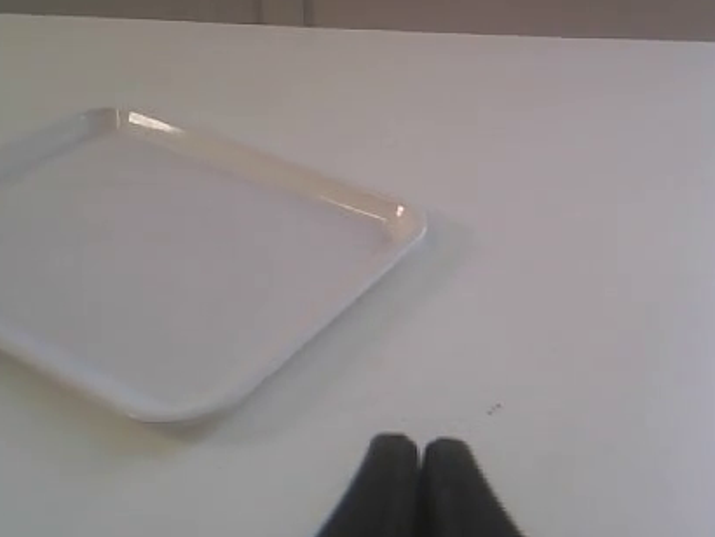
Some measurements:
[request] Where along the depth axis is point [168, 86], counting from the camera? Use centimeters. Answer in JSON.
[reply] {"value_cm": 59.7}
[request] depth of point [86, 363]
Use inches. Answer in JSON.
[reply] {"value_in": 14.3}
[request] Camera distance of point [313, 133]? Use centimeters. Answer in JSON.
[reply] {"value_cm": 52.8}
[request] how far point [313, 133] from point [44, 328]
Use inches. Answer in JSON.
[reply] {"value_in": 8.3}
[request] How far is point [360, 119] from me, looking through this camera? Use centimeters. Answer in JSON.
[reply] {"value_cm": 53.9}
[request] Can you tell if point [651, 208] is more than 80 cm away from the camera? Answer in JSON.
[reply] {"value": false}
